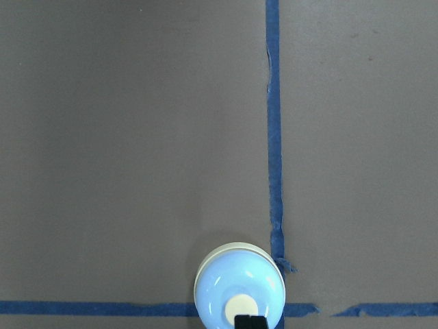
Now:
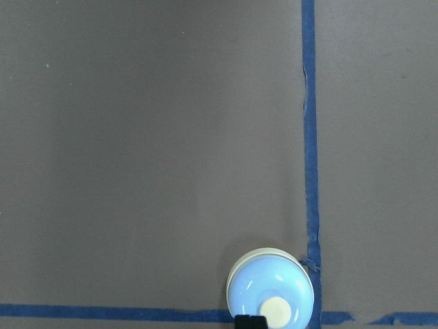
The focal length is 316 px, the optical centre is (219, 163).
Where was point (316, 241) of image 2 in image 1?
[279, 230]
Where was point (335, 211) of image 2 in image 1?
[299, 198]
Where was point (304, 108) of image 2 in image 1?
[268, 91]
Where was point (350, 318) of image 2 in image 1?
[315, 310]
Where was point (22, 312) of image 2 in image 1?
out of view
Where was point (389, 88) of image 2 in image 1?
[355, 71]
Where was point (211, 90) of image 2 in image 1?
[170, 71]
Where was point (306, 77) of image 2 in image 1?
[269, 58]
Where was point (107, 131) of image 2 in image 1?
[58, 115]
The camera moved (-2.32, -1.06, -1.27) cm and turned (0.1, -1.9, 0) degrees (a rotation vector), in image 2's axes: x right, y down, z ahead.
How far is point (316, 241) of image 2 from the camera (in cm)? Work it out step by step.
Same point in image 1: (279, 230)
Lens distortion: small
Without the rotation = (279, 230) rotated by (-0.1, 1.9, 0) degrees = (290, 231)
Shift in x = 290 - 316 = -26 px
Pixels from centre = 290 - 219 = 71 px
Depth = (focal length * move right - pixels from centre * move ahead) / shift = (316 * (-2.32) - 71 * (-1.27)) / (-26) = (-733.12 - (-90.17)) / (-26) = -642.95 / (-26) = 24.7 cm
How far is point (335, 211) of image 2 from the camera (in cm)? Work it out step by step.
Same point in image 1: (299, 198)
Lens distortion: small
Without the rotation = (299, 198) rotated by (-0.1, 1.9, 0) degrees = (310, 199)
Shift in x = 310 - 335 = -25 px
Pixels from centre = 310 - 219 = 91 px
Depth = (focal length * move right - pixels from centre * move ahead) / shift = (316 * (-2.32) - 91 * (-1.27)) / (-25) = (-733.12 - (-115.57)) / (-25) = -617.55 / (-25) = 24.7 cm
